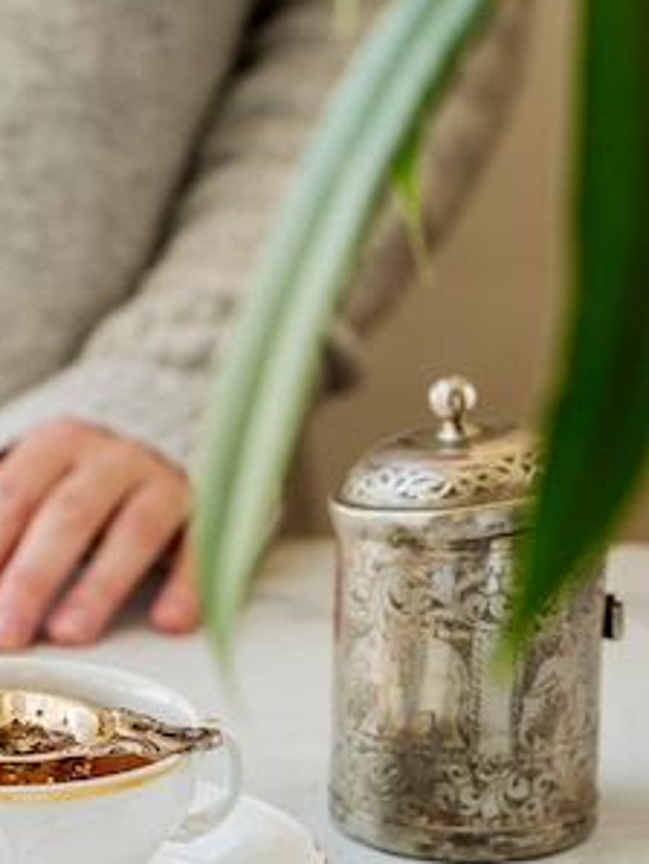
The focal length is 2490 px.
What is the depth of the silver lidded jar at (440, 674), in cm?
89.3
